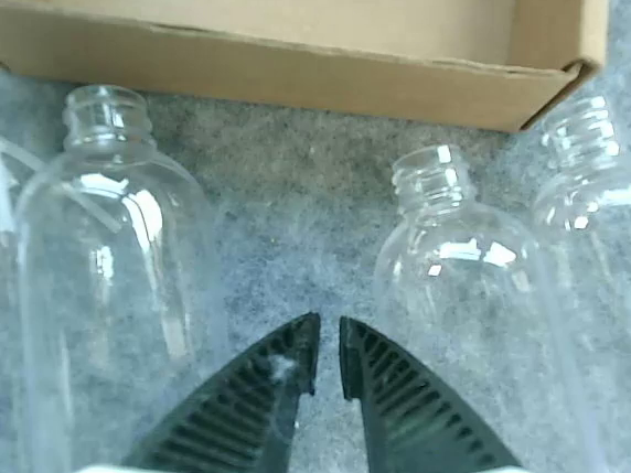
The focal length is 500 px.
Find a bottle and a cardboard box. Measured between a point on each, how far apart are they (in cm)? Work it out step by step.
Bottle: pixel (124, 330), depth ≈ 13.3 cm
Cardboard box: pixel (481, 49), depth ≈ 15.3 cm
Difference in the image plane ≈ 13.0 cm
Depth difference = 15.3 - 13.3 = 2.0 cm
Distance = √(difference in the image plane² + depth difference²) = √(13.0² + 2.0²) = 13.2 cm
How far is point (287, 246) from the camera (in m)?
0.140
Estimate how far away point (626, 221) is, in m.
0.146
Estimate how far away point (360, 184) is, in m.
0.144
